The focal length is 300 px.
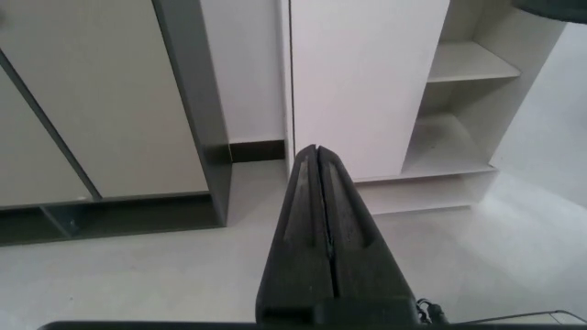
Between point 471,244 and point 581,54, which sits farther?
point 471,244

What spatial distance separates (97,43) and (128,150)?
187 mm

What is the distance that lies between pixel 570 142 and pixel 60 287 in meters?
1.028

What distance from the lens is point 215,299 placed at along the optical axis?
0.589m

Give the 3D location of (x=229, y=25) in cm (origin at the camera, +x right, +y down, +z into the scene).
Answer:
(-13.9, -31.7, 66.0)

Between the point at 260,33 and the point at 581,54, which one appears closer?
the point at 581,54

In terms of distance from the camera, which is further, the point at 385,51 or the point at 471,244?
the point at 471,244

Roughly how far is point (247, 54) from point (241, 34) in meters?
0.046

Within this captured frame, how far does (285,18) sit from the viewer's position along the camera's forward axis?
43.2 centimetres

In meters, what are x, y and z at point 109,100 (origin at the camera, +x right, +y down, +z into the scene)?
(-0.293, -0.109, 0.476)

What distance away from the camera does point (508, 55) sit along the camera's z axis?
0.589 meters

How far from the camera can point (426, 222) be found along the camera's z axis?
2.323ft

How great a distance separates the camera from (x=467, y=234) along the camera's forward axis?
0.684m

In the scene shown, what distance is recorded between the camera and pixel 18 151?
1.696 ft

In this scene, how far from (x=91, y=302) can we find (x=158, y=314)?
0.472ft

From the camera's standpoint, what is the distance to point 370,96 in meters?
0.517

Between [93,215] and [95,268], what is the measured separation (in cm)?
12.7

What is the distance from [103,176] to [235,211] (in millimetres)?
298

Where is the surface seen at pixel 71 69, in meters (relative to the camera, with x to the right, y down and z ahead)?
(-0.328, -0.148, 0.441)

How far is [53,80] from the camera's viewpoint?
17.63 inches

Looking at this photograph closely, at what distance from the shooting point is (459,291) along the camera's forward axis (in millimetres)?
591
